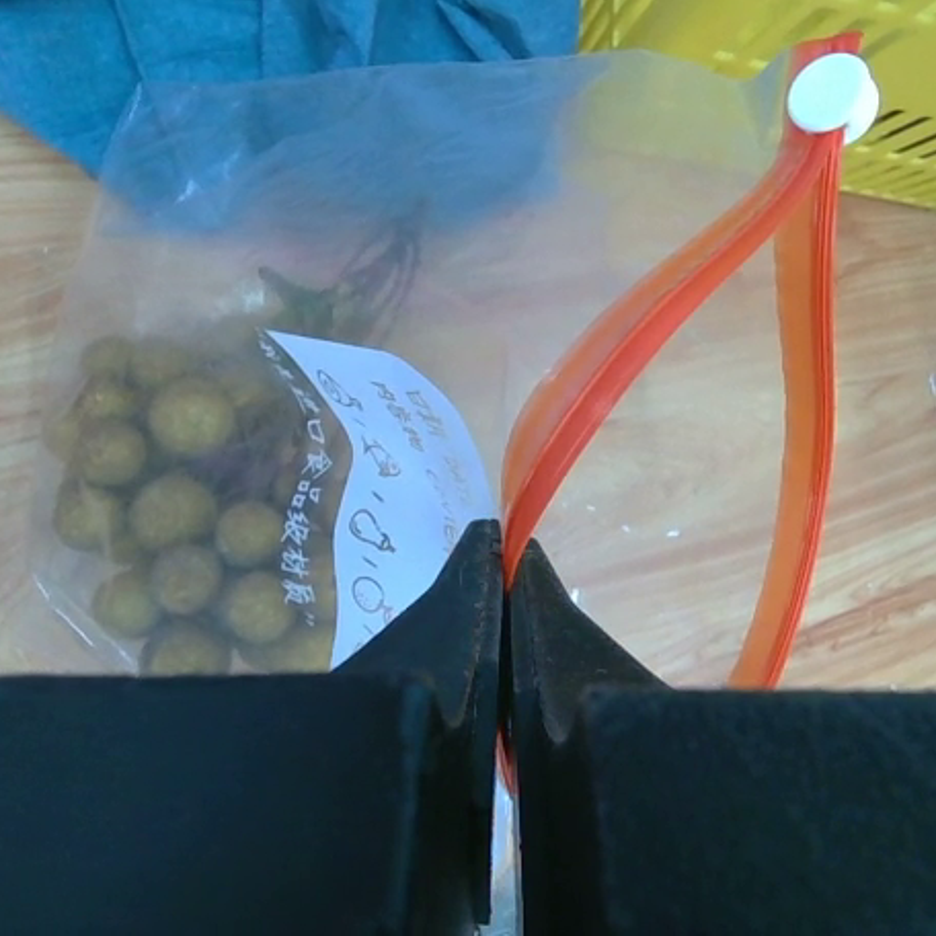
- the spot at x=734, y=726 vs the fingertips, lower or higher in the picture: lower
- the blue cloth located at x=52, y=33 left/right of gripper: left
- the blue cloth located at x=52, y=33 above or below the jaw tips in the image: above
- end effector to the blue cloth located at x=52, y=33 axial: 0.219 meters
